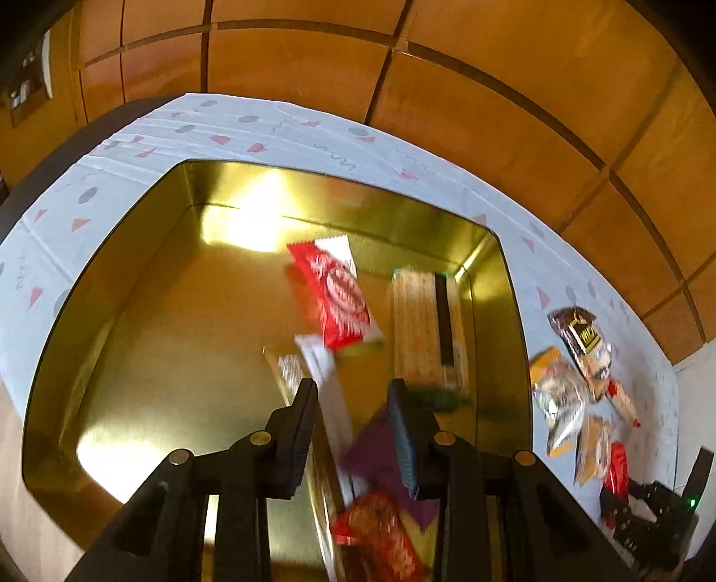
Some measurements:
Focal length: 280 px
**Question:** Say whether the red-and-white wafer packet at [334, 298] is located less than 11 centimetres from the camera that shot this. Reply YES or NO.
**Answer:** NO

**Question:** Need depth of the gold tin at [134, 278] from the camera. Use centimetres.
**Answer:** The depth at the gold tin at [134, 278] is 16.1 centimetres.

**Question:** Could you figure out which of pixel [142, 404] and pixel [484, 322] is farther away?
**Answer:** In terms of distance to the camera, between pixel [142, 404] and pixel [484, 322] the larger belongs to pixel [484, 322].

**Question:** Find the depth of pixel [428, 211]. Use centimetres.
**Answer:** From the lens, pixel [428, 211] is about 19.6 centimetres away.

